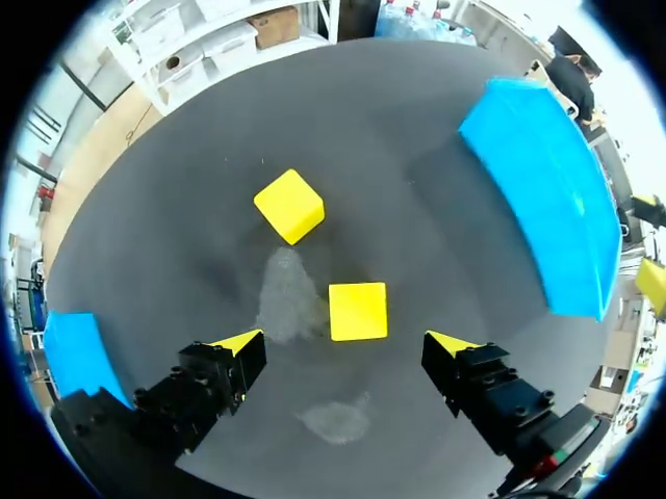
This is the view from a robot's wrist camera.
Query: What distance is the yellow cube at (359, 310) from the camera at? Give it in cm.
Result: approx. 11.3 centimetres
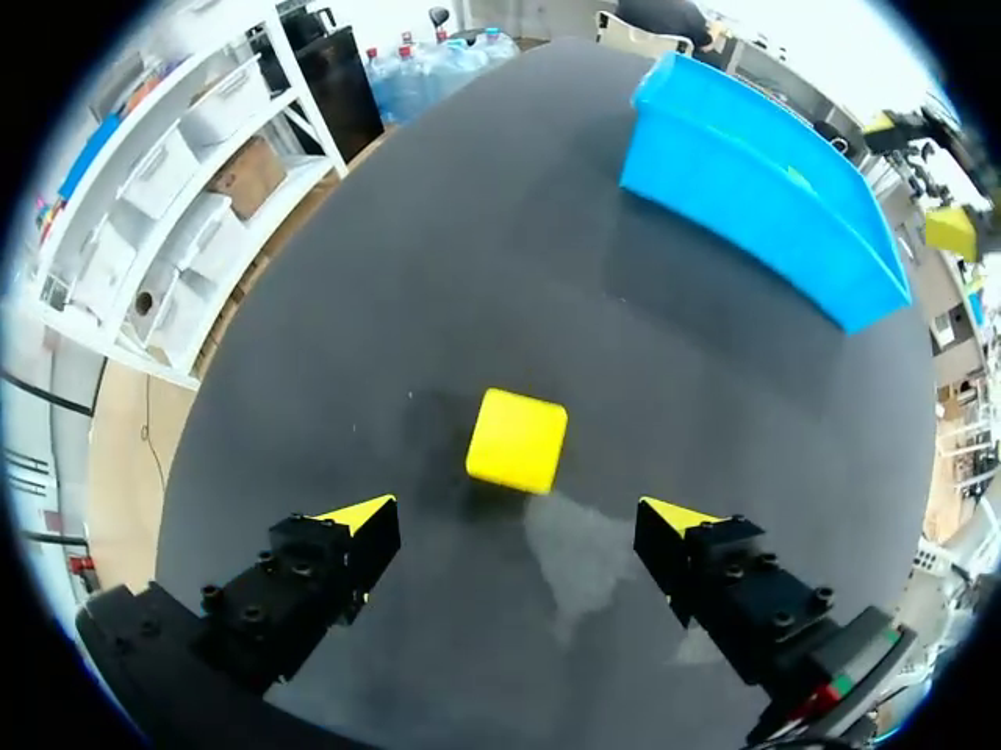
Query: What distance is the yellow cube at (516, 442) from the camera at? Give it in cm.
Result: approx. 11.4 centimetres
